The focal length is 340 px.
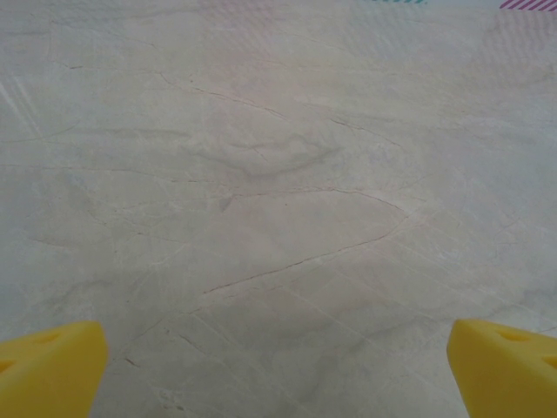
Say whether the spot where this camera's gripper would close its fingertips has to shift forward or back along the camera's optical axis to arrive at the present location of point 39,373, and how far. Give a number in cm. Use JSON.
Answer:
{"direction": "back", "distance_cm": 2.4}

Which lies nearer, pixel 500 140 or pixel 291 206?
pixel 291 206

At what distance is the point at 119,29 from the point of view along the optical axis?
299mm

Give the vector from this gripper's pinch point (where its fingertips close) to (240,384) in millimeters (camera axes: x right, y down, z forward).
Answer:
(-14, 35, 43)

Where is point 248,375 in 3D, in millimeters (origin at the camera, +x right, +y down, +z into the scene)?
(-10, 67, 138)

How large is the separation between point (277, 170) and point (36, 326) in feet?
0.466

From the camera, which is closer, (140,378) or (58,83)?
(140,378)

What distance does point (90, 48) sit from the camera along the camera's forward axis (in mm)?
278

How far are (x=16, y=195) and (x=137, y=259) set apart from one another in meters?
0.083

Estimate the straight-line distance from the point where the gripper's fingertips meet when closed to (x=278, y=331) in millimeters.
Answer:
60

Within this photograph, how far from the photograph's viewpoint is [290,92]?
25.7 cm

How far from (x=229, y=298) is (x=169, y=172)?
0.285 feet

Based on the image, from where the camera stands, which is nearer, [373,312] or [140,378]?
[140,378]

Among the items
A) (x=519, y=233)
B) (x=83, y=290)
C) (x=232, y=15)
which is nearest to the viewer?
(x=83, y=290)

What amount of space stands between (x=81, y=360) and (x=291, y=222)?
12.0 cm

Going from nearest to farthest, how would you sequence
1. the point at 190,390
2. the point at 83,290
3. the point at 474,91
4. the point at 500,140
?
1. the point at 190,390
2. the point at 83,290
3. the point at 500,140
4. the point at 474,91

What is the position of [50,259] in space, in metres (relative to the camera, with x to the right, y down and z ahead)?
(-0.107, 0.024, 0.163)

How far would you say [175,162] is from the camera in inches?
8.14

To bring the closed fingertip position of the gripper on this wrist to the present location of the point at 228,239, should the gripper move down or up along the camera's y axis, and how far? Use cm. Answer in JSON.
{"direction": "up", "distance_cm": 2.0}

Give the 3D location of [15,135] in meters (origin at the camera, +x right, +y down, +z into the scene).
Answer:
(-0.162, -0.047, 0.212)

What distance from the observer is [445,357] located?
0.147 m

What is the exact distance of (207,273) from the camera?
0.538 ft

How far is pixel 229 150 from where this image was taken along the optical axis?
216mm

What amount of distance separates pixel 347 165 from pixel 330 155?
0.52 inches

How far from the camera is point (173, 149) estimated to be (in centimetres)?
21.3

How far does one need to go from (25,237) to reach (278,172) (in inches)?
5.41

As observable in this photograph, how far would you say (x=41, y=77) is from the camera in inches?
9.86
